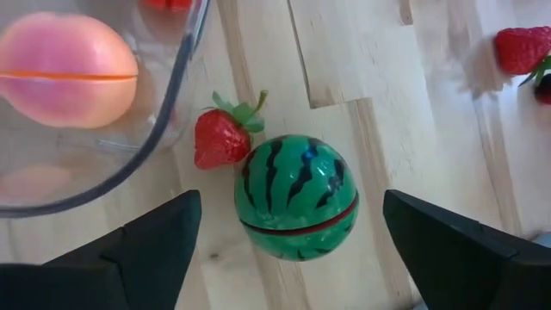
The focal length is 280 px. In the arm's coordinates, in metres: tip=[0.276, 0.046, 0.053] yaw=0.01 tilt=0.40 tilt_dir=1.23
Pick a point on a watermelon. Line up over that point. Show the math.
Watermelon: at (295, 195)
Going straight down, the gripper lands at: (295, 197)
Offset right in the image ≈ 0.000 m
Offset up in the image ≈ 0.001 m
Image right, in the arm's axes = (cos(yaw), sin(yaw)) = (cos(0.01), sin(0.01)) = (1.000, 0.010)
Image up, in the arm's axes = (-sin(yaw), cos(yaw)) = (-0.010, 1.000)
Move = offset right × image right + offset up × image up = 0.000 × (1.000, 0.010) + 0.001 × (-0.010, 1.000) = (0.000, 0.001) m
Goal = tip + move = (0.276, 0.046) + (0.000, 0.001) = (0.276, 0.047) m
Distance to move = √(0.000² + 0.001²) = 0.001 m
Lined up already (within 0.02 m)? 0.001 < 0.02, so yes
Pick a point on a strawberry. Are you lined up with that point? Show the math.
Strawberry: at (219, 137)
Going straight down, the gripper lands at: (295, 197)
Offset right in the image ≈ -0.033 m
Offset up in the image ≈ 0.027 m
Image right, in the arm's axes = (cos(yaw), sin(yaw)) = (cos(0.01), sin(0.01)) = (1.000, 0.010)
Image up, in the arm's axes = (-sin(yaw), cos(yaw)) = (-0.010, 1.000)
Move = offset right × image right + offset up × image up = -0.033 × (1.000, 0.010) + 0.027 × (-0.010, 1.000) = (-0.033, 0.027) m
Goal = tip + move = (0.276, 0.046) + (-0.033, 0.027) = (0.243, 0.073) m
Distance to move = √((-0.033)² + 0.027²) = 0.043 m
Lined up (within 0.02 m)? 0.043 ≥ 0.02, so no
